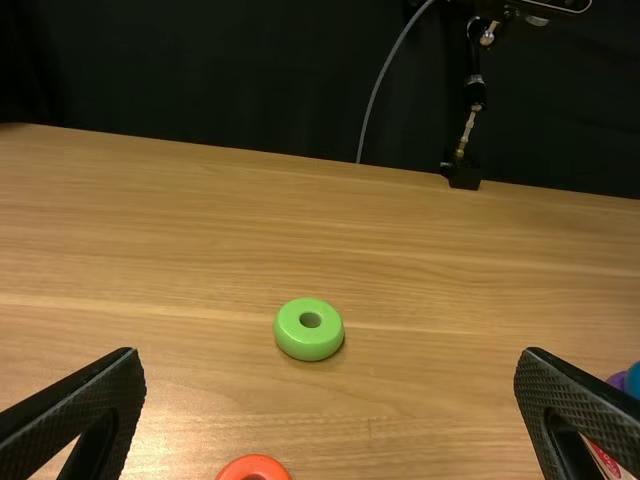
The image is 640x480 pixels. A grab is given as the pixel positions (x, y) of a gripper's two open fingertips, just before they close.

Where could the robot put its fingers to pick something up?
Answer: [[259, 327], [355, 344]]

